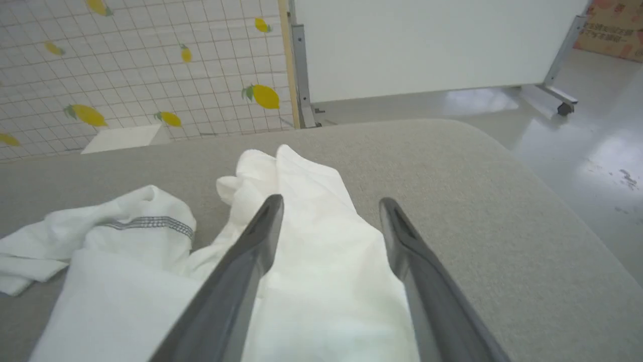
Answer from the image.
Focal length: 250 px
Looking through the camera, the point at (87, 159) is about 359mm away.
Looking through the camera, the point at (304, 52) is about 902mm away.
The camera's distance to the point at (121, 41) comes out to 666mm.
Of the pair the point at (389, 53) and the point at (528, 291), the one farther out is the point at (389, 53).
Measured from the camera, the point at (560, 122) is 1037mm away.
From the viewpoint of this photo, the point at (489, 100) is 1186mm away.
